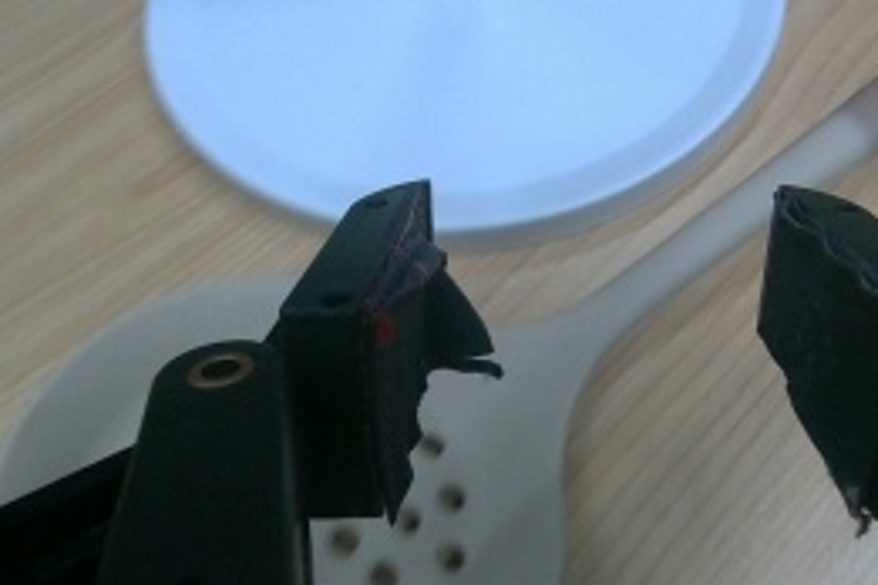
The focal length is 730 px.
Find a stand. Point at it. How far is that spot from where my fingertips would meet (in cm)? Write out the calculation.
Where the fingertips would meet: pixel (600, 231), depth ~ 11.2 cm
Stand: pixel (469, 18), depth ~ 23.4 cm
Ahead = object depth - fingertip depth = 23.4 - 11.2 = 12.2 cm
Right of the fingertips ~ -3.1 cm
Down from the fingertips ~ -6.6 cm
Straight-line distance = sqrt(ahead**2 + right**2 + down**2) = sqrt(12.2**2 + (-3.1)**2 + (-6.6)**2) = 14.2 cm
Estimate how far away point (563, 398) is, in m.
0.172
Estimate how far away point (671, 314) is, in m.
0.191
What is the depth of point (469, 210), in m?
0.195
